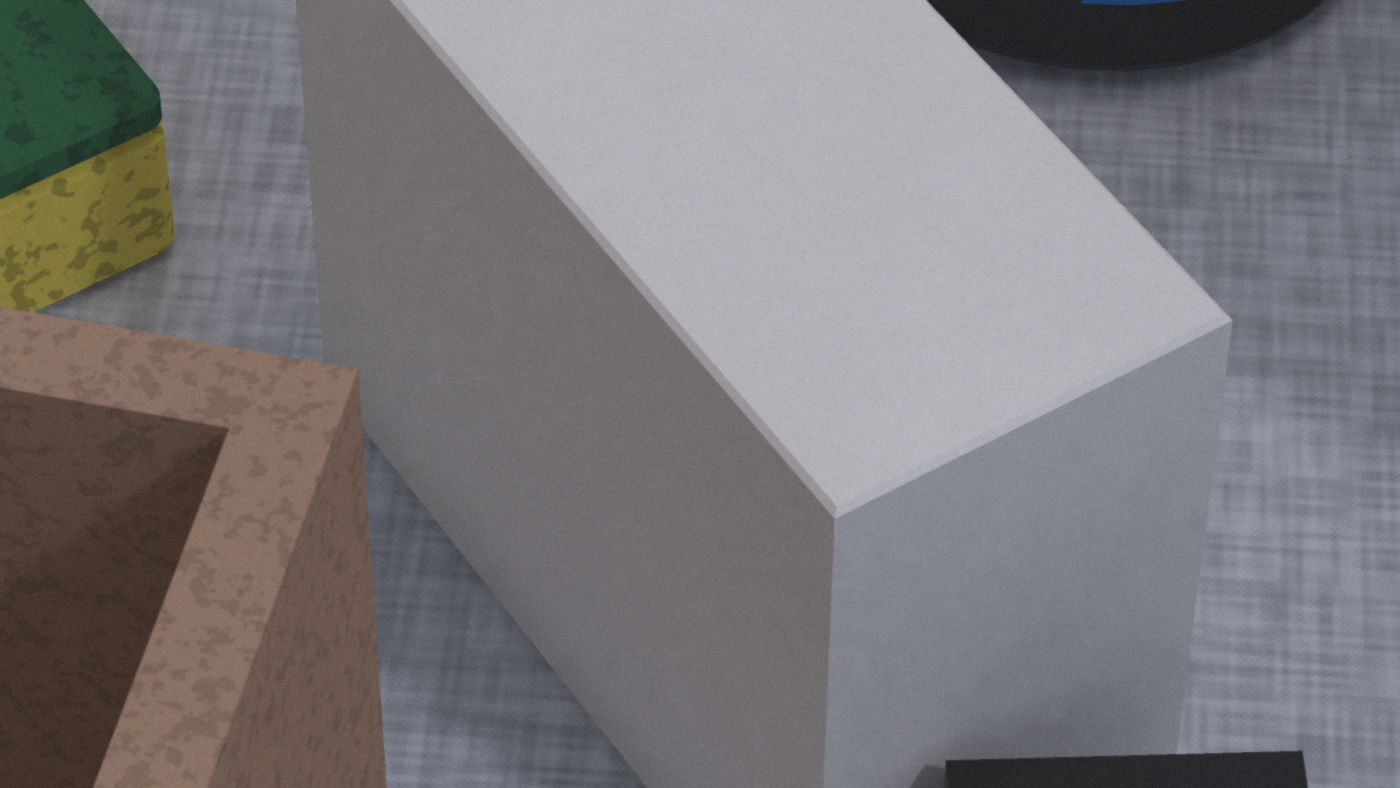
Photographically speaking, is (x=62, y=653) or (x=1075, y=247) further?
(x=1075, y=247)

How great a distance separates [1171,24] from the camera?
714 millimetres

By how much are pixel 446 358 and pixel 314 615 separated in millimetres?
245

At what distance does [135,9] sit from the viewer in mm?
733

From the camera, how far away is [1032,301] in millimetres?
568

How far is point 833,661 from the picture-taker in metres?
0.567

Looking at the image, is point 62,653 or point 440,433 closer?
point 62,653

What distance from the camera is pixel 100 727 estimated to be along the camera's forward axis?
0.424m

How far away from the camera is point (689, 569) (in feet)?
1.946

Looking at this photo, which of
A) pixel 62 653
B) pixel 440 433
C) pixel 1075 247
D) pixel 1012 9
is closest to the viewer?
pixel 62 653

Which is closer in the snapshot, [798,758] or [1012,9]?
[798,758]

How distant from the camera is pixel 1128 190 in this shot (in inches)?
27.97

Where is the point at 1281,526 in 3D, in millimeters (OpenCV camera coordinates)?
(78, 18, 670)

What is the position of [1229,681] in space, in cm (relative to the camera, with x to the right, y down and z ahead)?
(6.9, 3.8, 65.2)

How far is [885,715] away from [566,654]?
74mm

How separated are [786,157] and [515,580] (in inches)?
3.61

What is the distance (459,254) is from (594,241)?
45 mm

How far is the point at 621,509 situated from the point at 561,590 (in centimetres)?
3.4

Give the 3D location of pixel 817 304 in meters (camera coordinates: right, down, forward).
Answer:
(0.013, -0.010, 0.567)

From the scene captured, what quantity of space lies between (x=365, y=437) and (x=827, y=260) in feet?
0.409

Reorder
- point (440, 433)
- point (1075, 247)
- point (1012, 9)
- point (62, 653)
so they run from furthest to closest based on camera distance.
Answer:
point (1012, 9) → point (440, 433) → point (1075, 247) → point (62, 653)

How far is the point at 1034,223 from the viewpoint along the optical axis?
576 mm

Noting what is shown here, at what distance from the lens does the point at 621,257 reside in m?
0.572
